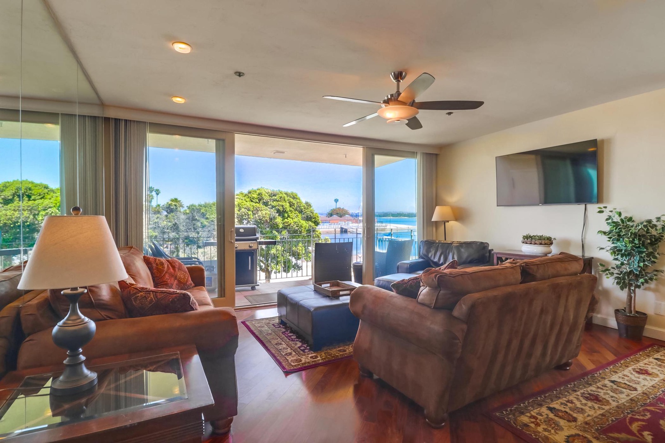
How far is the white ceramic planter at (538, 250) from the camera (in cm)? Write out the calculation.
Endpoints: (521, 248), (552, 250)
Physical size ≈ 36.5 cm
Size in pixels = √((552 − 521)² + (250 − 248)²) = 31 px
Focal length ≈ 320 px
Distance = focal length × physical size / size in pixels = 320 × 36.5 / 31 = 376.8 cm
